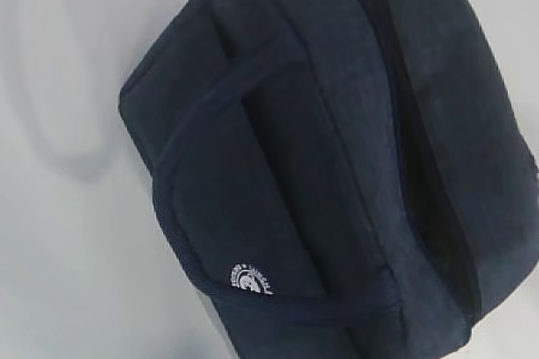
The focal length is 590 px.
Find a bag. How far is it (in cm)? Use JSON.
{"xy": [328, 185], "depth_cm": 27.7}
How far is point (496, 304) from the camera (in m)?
0.328
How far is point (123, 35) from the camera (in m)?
0.410
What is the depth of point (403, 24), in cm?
29.7
